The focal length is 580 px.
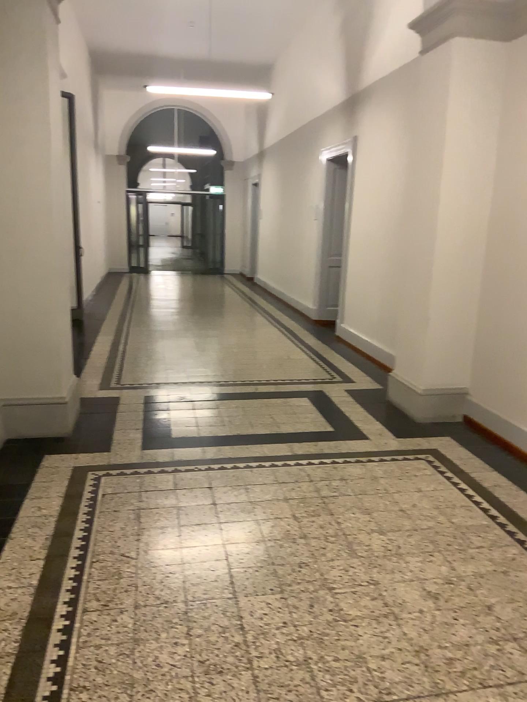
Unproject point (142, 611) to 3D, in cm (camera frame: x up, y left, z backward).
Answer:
(-105, 47, -227)

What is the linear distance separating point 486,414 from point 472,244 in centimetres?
125

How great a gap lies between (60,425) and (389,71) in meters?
3.84

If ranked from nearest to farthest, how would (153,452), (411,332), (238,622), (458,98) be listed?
(238,622) → (153,452) → (458,98) → (411,332)

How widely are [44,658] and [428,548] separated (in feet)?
5.64

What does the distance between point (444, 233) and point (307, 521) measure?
2.50 meters

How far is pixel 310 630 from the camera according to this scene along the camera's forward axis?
219 centimetres

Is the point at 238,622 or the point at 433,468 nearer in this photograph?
the point at 238,622

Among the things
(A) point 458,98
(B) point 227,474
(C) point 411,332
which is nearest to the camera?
(B) point 227,474

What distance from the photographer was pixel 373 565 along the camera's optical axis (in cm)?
262

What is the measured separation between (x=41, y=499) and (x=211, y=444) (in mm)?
1198

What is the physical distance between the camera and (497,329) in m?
4.23

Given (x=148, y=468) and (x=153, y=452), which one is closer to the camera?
(x=148, y=468)

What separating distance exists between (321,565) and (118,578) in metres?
0.89

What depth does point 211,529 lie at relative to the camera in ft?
9.46

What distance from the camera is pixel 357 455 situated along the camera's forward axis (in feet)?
12.6

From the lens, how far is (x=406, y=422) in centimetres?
450

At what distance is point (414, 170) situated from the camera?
15.0 feet

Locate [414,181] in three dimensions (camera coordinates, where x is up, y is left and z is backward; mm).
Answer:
(1282, -1200, -4590)

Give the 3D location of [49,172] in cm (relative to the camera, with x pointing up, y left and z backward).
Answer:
(110, 137, -374)

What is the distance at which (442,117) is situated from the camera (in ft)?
14.1

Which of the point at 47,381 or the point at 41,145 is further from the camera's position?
the point at 47,381

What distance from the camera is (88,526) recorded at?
113 inches
